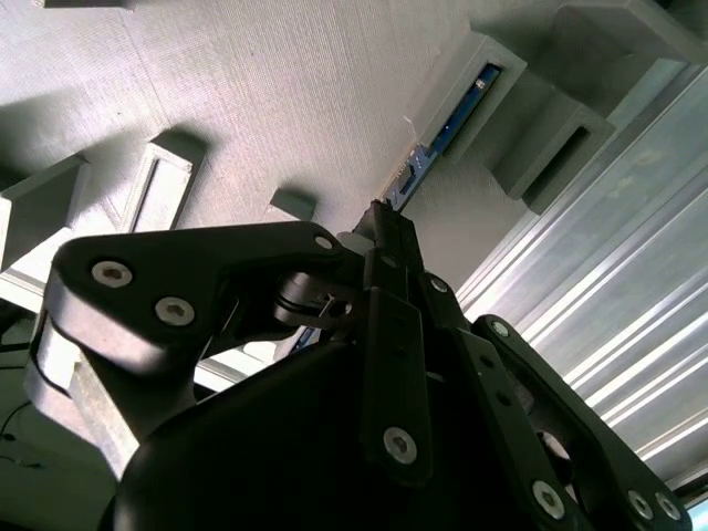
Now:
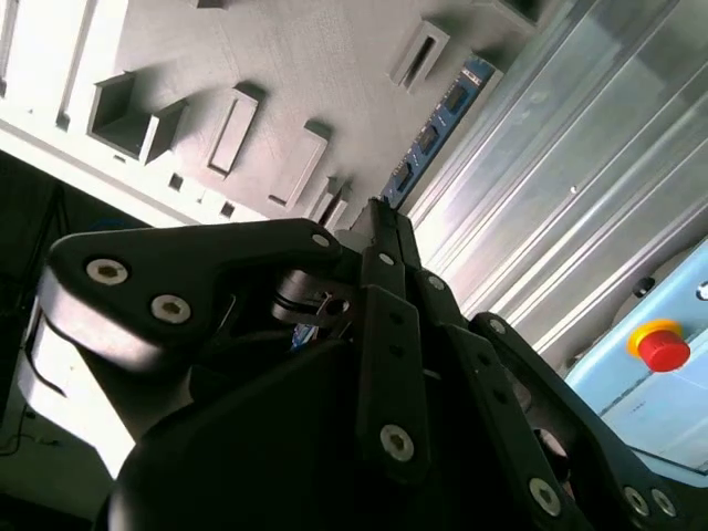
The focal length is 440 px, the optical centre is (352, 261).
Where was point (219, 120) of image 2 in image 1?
[134, 189]
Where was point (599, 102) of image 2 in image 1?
out of view
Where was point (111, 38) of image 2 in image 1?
out of view
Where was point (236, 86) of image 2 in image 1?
[159, 137]
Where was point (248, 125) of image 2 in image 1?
[183, 193]
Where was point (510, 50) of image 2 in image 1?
[617, 82]
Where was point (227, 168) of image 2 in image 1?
hidden
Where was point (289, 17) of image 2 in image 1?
[241, 23]
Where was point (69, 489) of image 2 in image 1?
[52, 512]
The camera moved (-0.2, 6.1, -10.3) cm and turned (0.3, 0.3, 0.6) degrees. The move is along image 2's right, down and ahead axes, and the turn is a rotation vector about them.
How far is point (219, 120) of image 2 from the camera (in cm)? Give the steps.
In image 1: (134, 189)
Lens distortion: small
Without the rotation = (134, 189) rotated by (-0.3, -0.3, -0.6) degrees = (131, 193)
Parallax in x = 131 - 219 = -88 px
Pixels from centre = 131 - 352 = -221 px
Depth = (focal length * move right - pixels from centre * move ahead) / parallax = (440 * (-0.2) - (-221) * (-10.3)) / (-88) = (-88 - 2276.3) / (-88) = -2364.3 / (-88) = 26.9 cm
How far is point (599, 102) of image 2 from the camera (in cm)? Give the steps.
In image 1: out of view, so can't triangulate
Depth ≈ 27.1 cm
